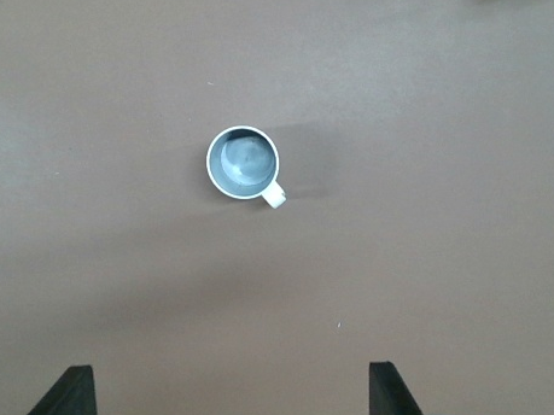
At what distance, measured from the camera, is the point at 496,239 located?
2.097 ft

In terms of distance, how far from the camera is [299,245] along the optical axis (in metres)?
0.646

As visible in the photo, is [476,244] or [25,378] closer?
[476,244]

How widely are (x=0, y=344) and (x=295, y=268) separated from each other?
17.75 inches

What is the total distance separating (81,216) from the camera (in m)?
0.645

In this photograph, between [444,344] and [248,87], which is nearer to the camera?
[248,87]

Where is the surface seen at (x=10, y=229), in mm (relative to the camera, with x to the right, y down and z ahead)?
(-379, 32, 650)

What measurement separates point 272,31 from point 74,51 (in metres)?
0.264

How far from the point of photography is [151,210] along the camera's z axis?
2.104ft

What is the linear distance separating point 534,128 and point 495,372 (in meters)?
0.343

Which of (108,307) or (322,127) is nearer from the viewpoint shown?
(322,127)

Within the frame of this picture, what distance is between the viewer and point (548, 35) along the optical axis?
59.4 cm

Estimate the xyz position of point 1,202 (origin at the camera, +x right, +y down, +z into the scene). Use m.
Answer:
(-0.387, -0.008, 0.643)

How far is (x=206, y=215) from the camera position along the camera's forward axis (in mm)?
641

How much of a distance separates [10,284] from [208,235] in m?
0.300

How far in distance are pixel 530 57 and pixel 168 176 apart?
49.7 cm

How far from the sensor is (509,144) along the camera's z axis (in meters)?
0.618

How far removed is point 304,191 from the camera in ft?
2.078

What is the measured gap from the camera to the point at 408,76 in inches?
23.87

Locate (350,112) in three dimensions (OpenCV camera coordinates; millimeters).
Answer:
(96, -125, 615)

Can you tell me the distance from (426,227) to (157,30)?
444mm
